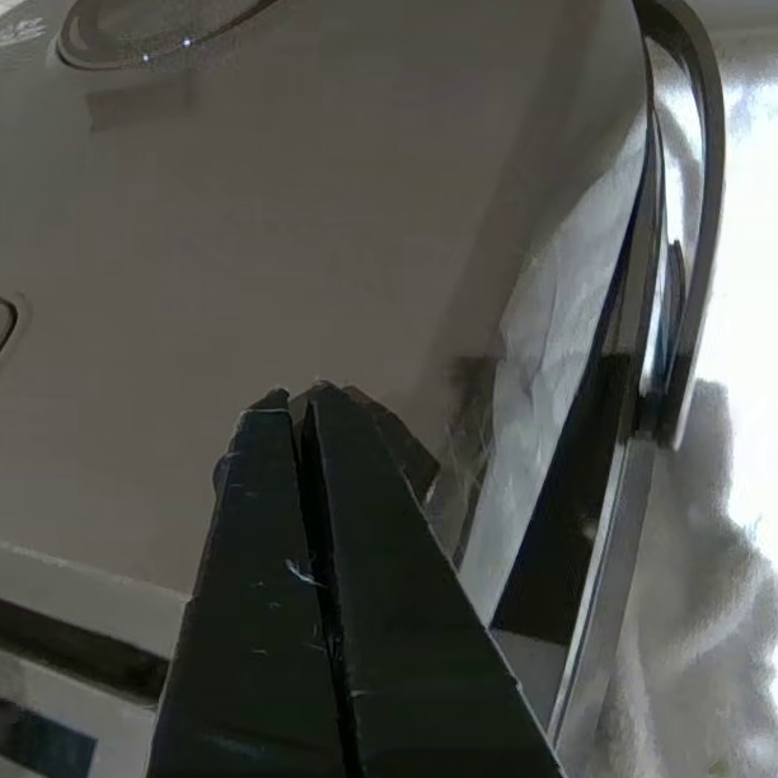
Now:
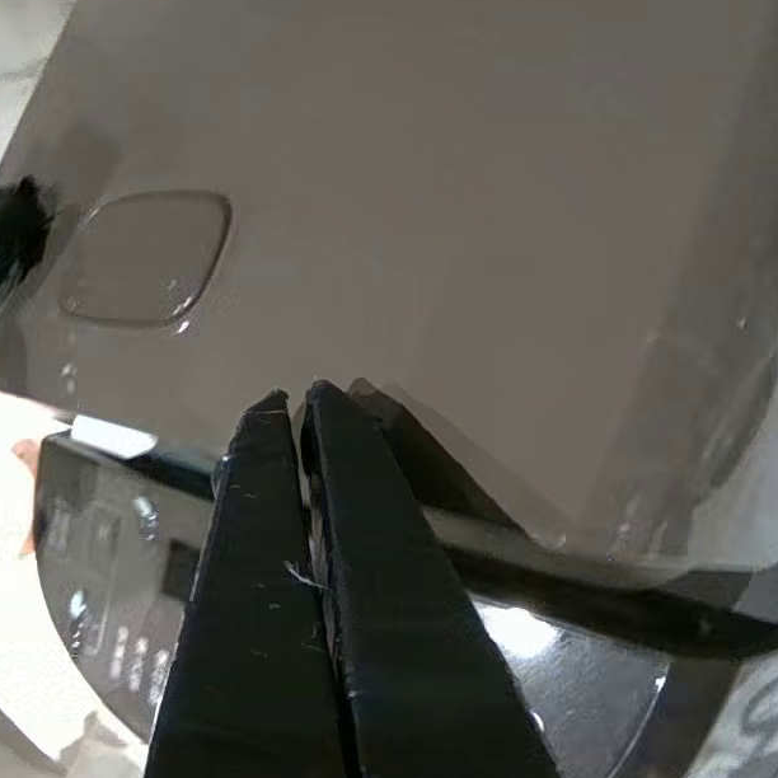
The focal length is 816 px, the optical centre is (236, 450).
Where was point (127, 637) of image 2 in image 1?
out of view
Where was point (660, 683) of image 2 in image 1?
out of view
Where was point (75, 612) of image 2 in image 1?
out of view
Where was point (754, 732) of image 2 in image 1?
out of view
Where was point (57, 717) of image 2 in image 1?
out of view
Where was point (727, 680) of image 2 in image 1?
out of view
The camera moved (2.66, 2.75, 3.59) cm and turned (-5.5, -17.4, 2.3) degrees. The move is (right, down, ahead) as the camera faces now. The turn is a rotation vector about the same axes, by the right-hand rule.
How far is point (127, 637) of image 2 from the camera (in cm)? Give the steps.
In image 1: out of view, so can't triangulate
Depth ≈ 24.6 cm
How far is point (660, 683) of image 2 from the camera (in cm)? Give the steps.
In image 1: out of view, so can't triangulate
Depth ≈ 14.3 cm
